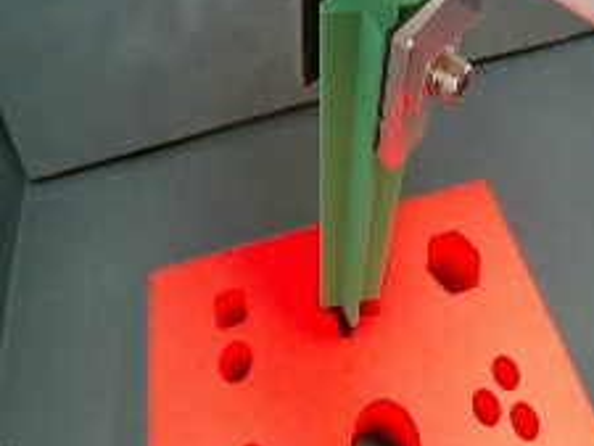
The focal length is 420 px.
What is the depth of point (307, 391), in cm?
22.3
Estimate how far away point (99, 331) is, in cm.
28.8
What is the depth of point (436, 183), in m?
0.354
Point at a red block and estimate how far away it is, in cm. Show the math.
Pixel: (463, 362)
Endpoints: (151, 349), (563, 349)
Apparent span = 563 - 151 = 412 px
Actual span: about 23.4 cm
Depth = focal length * actual span / apparent span = 420 * 23.4 / 412 = 23.9 cm
